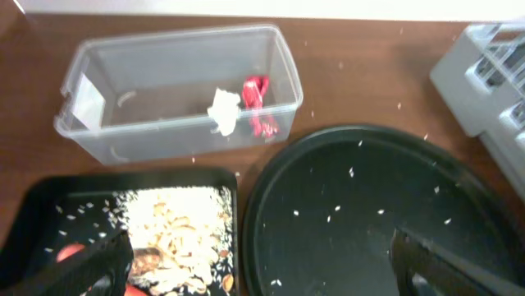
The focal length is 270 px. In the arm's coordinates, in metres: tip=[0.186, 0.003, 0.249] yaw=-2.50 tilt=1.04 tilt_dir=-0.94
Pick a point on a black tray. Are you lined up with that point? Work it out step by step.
Black tray: at (325, 257)
Spot straight below the gripper: below the image
Offset right in the image ≈ 0.086 m
Offset up in the image ≈ 0.048 m
Image right, in the arm's axes = (cos(yaw), sin(yaw)) = (cos(-2.50), sin(-2.50)) = (-0.801, -0.598)
Image up, in the arm's axes = (-sin(yaw), cos(yaw)) = (0.598, -0.801)
Move = offset right × image right + offset up × image up = 0.086 × (-0.801, -0.598) + 0.048 × (0.598, -0.801) = (-0.040, -0.090) m
New position = tip + move = (0.186, 0.003) + (-0.040, -0.090) = (0.146, -0.087) m
Distance to move = √((-0.040)² + (-0.090)²) = 0.098 m
Lined up (within 0.02 m)? 0.098 ≥ 0.02, so no
